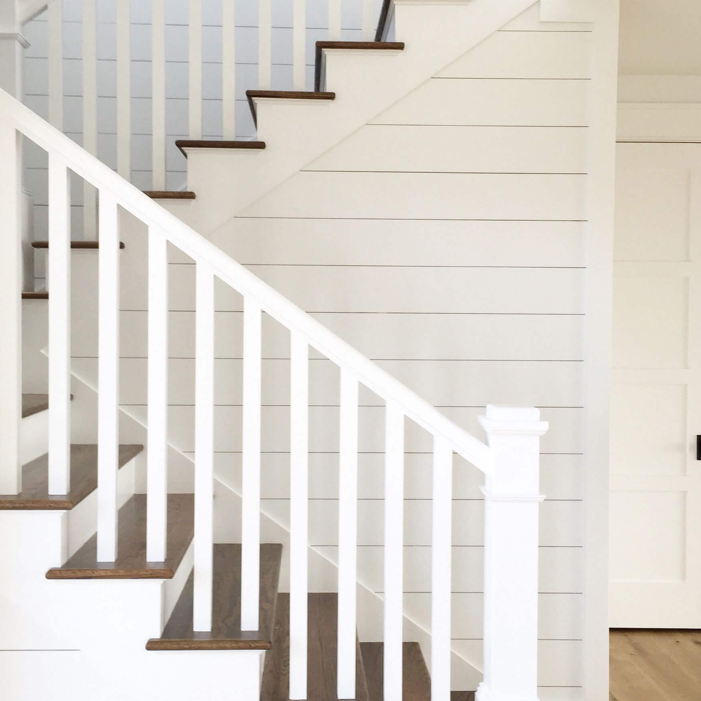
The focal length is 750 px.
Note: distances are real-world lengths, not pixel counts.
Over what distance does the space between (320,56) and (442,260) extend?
2.59ft

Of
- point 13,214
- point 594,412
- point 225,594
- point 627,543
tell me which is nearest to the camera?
point 13,214

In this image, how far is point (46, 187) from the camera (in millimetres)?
3310

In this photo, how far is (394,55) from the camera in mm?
2423

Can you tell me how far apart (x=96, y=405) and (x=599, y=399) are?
1668mm

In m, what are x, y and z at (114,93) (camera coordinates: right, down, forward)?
(-1.05, -1.14, 3.34)

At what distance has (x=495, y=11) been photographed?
7.95 feet

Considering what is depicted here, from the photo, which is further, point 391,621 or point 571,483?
point 571,483

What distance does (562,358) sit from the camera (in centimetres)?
249

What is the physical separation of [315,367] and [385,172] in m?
0.68

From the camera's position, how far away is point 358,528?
2.49 meters

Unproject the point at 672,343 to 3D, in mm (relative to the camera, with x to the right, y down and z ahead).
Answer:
(1430, -29, 3333)

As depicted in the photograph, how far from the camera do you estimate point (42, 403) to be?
2.15 meters

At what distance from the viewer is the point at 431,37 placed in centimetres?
243

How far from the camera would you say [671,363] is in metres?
3.33

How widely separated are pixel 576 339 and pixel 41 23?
2.66 meters

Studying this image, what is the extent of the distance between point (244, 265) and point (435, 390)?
2.49 ft

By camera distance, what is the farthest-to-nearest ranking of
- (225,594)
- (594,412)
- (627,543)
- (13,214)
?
(627,543) > (594,412) > (225,594) > (13,214)

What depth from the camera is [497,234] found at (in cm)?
248

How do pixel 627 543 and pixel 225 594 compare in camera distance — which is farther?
pixel 627 543

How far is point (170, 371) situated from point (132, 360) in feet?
0.42

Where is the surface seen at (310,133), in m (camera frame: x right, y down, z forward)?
(-0.13, -0.70, 2.44)

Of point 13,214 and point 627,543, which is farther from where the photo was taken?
point 627,543
